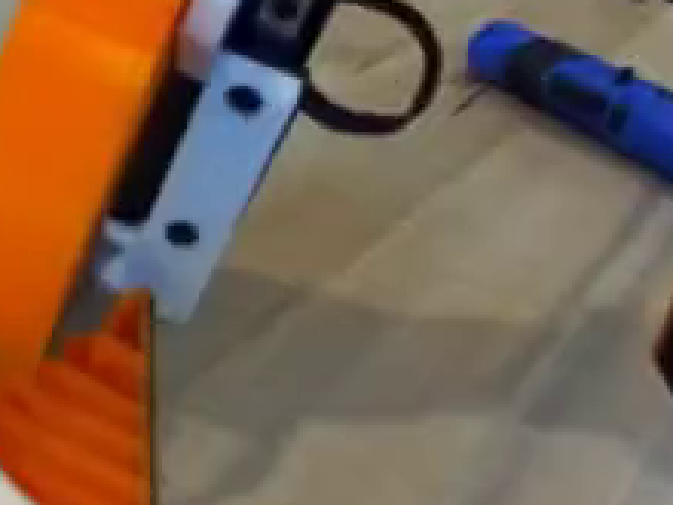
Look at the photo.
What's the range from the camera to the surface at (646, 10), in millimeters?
917 millimeters

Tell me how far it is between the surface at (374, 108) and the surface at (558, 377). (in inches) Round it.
8 inches

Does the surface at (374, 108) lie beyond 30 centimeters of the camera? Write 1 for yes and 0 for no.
1

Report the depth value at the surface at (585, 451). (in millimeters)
456 millimeters

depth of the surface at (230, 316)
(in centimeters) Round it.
45 centimeters

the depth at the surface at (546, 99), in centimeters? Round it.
69 centimeters

